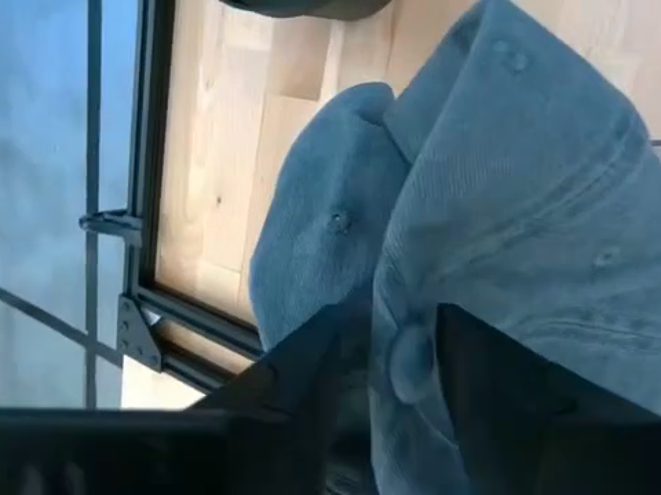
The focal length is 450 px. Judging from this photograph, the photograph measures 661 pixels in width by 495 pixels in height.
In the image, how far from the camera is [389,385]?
97 millimetres

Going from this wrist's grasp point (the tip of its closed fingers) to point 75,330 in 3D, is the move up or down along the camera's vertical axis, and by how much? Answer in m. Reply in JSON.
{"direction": "down", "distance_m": 0.340}

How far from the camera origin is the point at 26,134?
6.115 ft

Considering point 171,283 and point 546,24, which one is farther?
point 171,283

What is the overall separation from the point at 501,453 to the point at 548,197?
6.0 centimetres

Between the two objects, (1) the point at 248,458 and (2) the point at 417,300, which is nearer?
(1) the point at 248,458

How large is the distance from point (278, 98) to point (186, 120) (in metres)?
0.094

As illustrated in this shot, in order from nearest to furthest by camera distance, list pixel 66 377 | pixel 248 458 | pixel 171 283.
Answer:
pixel 248 458
pixel 171 283
pixel 66 377

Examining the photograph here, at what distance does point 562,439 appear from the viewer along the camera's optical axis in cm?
5.3

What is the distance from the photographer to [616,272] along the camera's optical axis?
0.352 feet

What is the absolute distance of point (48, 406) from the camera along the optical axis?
2.132m

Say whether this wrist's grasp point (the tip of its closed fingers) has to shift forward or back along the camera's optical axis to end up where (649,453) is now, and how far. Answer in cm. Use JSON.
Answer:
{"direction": "back", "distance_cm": 7.0}

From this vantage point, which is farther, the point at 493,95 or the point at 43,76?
the point at 43,76

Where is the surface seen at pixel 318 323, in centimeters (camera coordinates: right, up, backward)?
(-0.2, -1.6, -9.4)

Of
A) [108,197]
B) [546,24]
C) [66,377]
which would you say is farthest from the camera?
[66,377]

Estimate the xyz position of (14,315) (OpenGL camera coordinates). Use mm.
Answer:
(-1499, -324, -2131)

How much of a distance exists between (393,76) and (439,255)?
0.231 metres

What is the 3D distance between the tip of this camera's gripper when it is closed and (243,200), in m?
0.278

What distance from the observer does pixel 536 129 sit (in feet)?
0.330

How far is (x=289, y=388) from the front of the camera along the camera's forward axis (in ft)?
0.215

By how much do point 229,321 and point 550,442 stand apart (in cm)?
35.3

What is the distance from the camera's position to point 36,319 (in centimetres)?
205.2

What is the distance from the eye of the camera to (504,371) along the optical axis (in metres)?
0.070

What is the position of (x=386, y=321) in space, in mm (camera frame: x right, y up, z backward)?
(12, -16, -96)

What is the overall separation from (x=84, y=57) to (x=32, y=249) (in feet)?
2.902

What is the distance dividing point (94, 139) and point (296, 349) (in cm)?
189.2

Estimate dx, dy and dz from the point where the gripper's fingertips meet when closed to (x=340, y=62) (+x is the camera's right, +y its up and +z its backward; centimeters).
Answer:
(-0.5, 15.0, -20.4)
